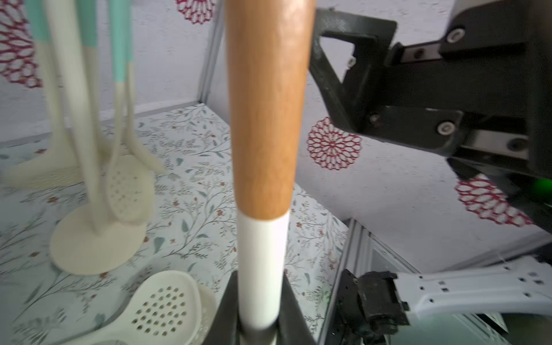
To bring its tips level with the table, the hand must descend 322 mm.
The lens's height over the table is 415 mm.
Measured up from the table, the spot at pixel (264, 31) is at 408 mm.
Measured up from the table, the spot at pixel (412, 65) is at 418 mm.
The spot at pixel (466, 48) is 434 mm above the table.
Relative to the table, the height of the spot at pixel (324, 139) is 159 mm.
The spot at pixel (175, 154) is 0 mm above the table.
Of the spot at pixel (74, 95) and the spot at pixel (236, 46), the spot at pixel (74, 95) is lower.
